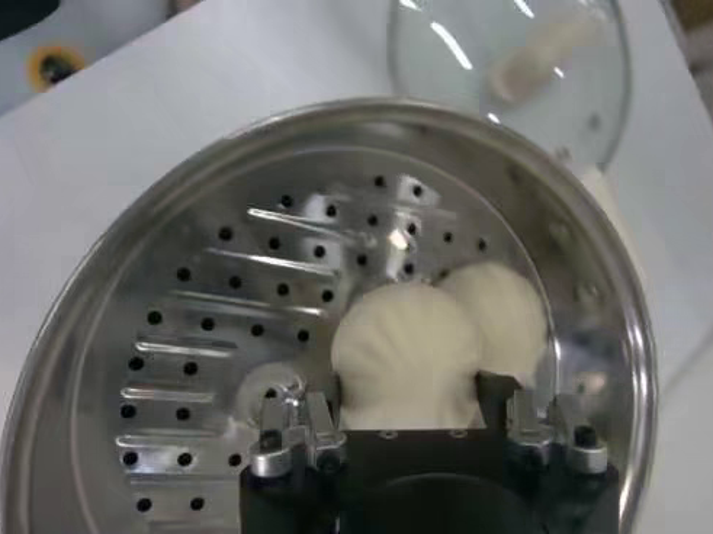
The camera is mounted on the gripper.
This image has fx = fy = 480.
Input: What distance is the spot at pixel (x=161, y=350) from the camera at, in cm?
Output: approximately 23.9 cm
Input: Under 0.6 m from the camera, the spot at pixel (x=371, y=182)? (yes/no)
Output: yes
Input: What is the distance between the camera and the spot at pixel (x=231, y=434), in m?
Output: approximately 0.250 m
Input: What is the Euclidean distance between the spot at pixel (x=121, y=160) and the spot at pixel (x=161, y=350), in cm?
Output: approximately 19.2 cm
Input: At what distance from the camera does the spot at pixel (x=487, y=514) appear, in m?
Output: approximately 0.122 m
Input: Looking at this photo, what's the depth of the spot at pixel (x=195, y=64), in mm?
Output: approximately 382 mm
